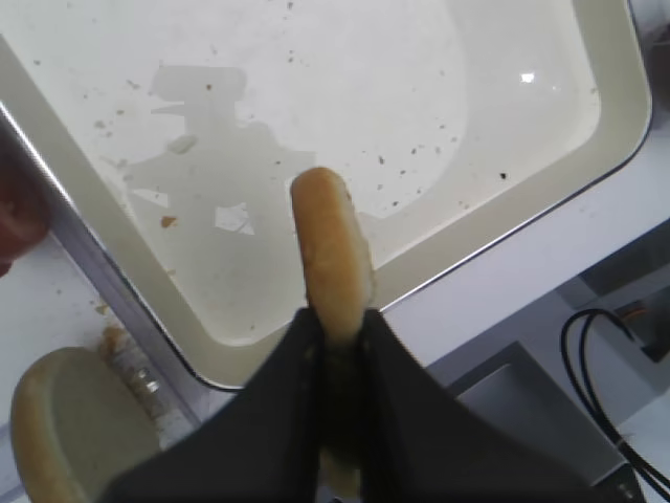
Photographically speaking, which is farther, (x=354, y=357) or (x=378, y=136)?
(x=378, y=136)

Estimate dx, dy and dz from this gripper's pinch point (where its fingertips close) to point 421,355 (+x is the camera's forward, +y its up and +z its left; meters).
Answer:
(0.169, -0.045, -0.047)

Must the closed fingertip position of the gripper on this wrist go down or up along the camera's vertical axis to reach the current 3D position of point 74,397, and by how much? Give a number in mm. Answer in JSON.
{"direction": "down", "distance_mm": 36}

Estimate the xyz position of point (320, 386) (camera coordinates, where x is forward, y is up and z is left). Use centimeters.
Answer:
(10.1, -3.1, 0.3)

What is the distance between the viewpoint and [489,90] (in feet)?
0.830

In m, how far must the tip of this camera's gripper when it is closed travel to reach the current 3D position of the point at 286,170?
0.133

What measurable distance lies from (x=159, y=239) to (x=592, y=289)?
434 millimetres

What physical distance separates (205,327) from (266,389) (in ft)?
0.584

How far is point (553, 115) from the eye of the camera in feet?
0.871

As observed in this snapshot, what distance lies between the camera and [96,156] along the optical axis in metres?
0.220

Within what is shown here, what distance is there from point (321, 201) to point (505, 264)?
0.197 m

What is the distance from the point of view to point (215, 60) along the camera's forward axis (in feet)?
0.722

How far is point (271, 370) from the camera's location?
8.8 cm

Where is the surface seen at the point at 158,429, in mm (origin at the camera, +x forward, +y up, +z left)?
(252, -98, 86)

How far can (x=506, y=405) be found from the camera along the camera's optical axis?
0.485 metres

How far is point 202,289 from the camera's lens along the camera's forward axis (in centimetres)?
24.6

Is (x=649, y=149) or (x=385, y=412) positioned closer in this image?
(x=385, y=412)

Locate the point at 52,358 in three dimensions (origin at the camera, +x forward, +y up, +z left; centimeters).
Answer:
(19.6, -5.0, 10.7)

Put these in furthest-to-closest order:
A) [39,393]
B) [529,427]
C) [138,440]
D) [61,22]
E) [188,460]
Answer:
[529,427]
[138,440]
[61,22]
[39,393]
[188,460]

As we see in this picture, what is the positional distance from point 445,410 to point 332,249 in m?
0.044

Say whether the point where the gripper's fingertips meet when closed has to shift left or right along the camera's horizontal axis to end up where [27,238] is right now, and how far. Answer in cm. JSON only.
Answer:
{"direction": "left", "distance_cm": 10.7}

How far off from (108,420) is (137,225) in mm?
82

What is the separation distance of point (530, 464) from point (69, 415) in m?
0.177

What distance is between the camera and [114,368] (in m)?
0.244

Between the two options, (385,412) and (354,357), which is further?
(354,357)

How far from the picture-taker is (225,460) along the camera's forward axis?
0.061 meters

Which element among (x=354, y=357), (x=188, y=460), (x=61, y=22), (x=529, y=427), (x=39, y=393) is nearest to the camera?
(x=188, y=460)
